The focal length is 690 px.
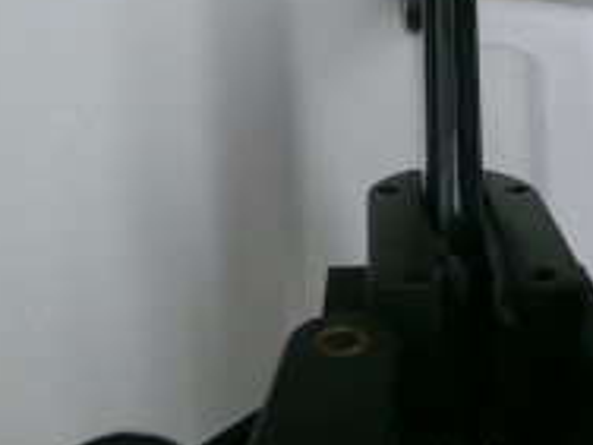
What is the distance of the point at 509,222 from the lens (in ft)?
0.28

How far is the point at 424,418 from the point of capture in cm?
7.7

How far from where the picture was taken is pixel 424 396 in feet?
0.25

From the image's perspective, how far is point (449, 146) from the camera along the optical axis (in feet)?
0.30

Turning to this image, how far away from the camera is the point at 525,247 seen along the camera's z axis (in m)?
0.08

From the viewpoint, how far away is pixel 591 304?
0.07 metres

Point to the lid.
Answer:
[197, 118]

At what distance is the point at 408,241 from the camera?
0.09 metres
